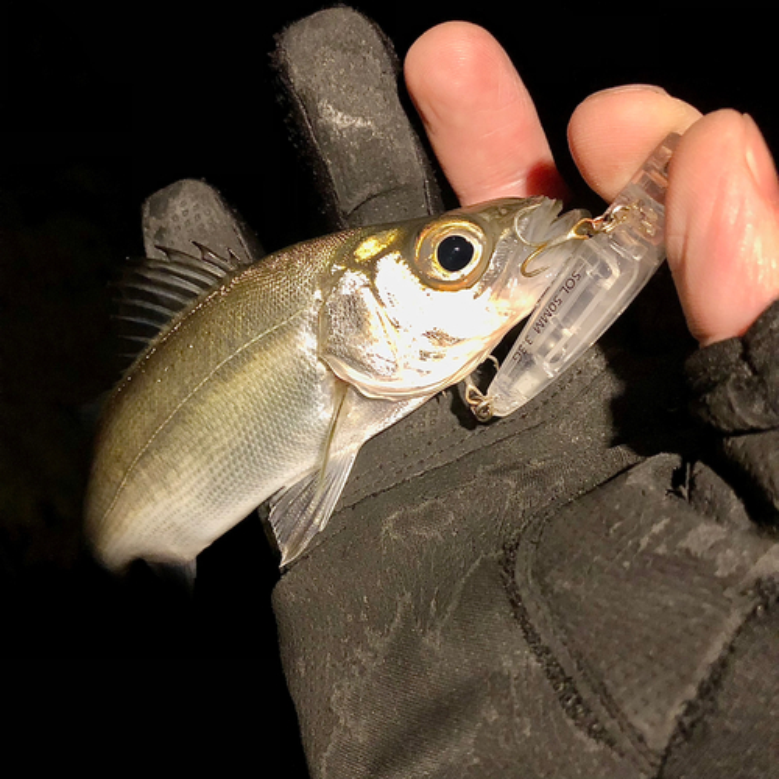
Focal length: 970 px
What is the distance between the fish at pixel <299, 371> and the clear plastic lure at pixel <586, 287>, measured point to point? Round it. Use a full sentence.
The estimated distance from the clear plastic lure at pixel <586, 287> to the fish at pixel <299, 371> is 0.05 meters.
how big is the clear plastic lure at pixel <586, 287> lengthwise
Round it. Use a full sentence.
At its longest, the clear plastic lure at pixel <586, 287> measures roughly 0.05 meters.
